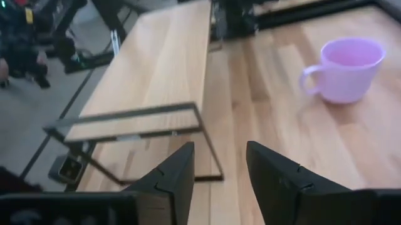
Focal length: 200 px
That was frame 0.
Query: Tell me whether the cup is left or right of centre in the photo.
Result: right
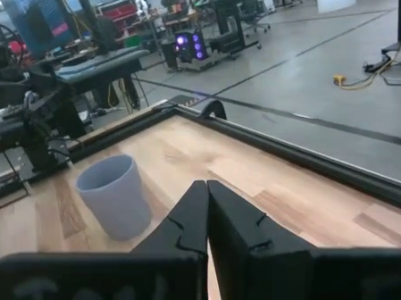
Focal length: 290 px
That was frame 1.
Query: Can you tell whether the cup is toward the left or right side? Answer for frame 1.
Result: left
